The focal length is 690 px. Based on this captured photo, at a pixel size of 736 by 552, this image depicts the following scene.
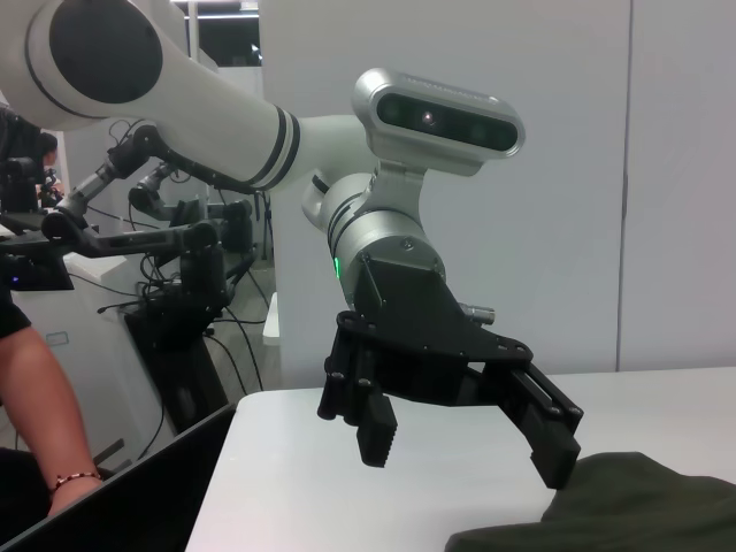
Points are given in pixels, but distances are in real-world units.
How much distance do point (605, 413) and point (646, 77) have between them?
355 mm

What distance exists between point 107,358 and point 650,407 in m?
1.452

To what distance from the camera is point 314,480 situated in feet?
1.917

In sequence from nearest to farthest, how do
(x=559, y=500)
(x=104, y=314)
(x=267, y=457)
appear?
(x=559, y=500), (x=267, y=457), (x=104, y=314)

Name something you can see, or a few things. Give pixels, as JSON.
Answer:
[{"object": "thin bracelet", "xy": [76, 476]}]

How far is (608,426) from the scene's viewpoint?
0.662 metres

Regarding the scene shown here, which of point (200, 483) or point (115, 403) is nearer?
point (200, 483)

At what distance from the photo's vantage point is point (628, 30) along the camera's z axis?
0.732 m

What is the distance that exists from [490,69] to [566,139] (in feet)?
0.369

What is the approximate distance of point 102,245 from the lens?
5.262ft

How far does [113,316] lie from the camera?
69.61 inches

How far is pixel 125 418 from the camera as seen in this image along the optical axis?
1835 millimetres

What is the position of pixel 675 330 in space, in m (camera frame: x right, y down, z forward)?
(0.350, 0.060, 0.816)

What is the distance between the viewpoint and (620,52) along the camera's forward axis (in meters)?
0.737

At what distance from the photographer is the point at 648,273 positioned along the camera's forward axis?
0.798 m

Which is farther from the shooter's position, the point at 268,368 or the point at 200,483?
the point at 268,368

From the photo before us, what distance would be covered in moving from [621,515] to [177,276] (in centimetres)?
134.7

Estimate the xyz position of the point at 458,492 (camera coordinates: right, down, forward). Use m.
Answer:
(0.066, 0.169, 0.553)
